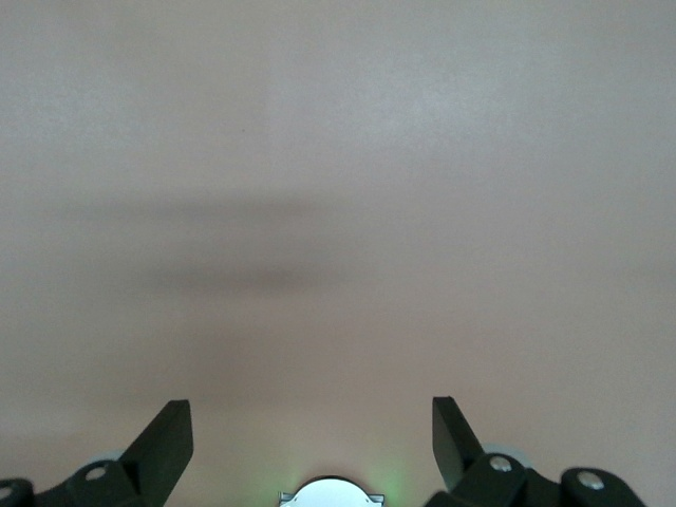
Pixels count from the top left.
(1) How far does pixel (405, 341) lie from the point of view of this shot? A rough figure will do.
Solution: around 64 cm
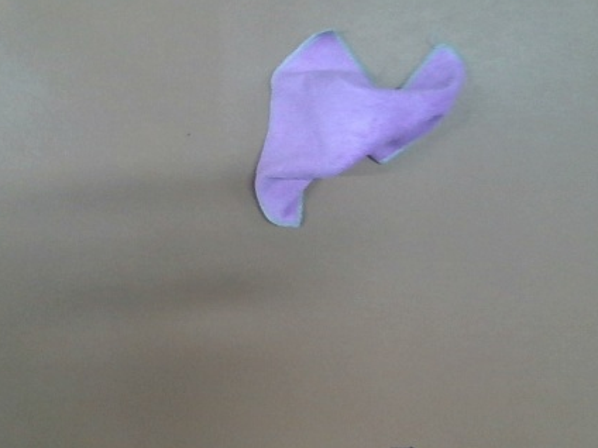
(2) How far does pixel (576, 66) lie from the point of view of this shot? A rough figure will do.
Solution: around 52 cm
